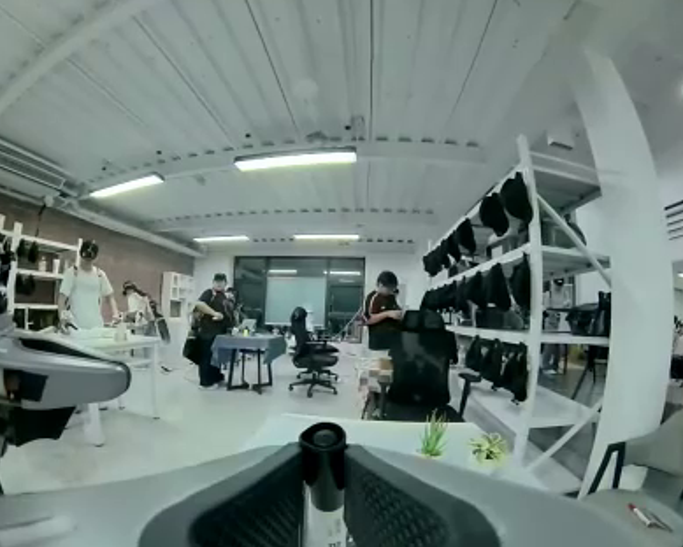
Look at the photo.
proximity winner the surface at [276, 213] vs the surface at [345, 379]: the surface at [345, 379]
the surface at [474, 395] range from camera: 1.48 m
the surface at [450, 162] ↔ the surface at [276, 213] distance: 2.96 m
